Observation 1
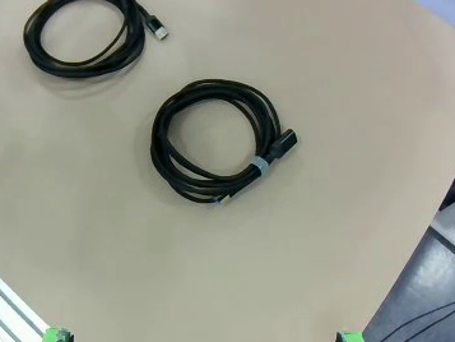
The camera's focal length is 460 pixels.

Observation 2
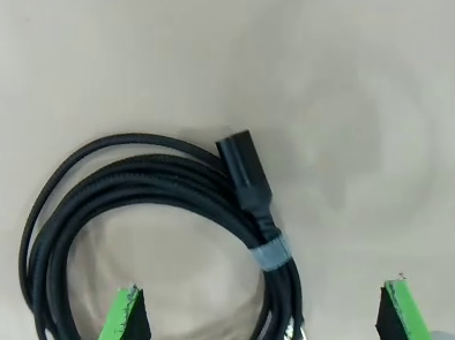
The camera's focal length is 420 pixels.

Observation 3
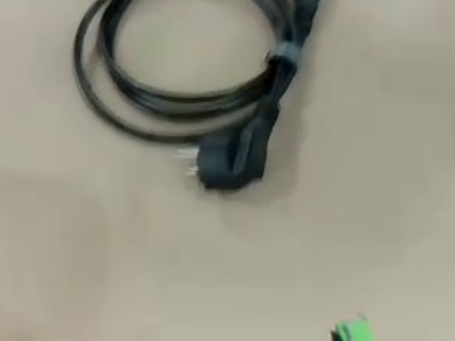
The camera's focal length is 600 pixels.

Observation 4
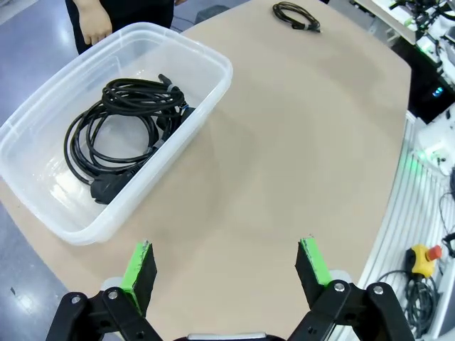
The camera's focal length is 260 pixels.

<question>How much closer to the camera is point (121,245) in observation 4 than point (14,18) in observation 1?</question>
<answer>213 mm</answer>
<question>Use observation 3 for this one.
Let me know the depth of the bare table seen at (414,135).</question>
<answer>approximately 391 mm</answer>
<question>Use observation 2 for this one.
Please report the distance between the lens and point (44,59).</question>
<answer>approximately 172 mm</answer>
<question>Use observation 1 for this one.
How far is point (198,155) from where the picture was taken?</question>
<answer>approximately 481 mm</answer>
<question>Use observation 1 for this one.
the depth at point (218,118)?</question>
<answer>approximately 498 mm</answer>
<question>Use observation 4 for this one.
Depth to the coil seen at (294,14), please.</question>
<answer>approximately 716 mm</answer>
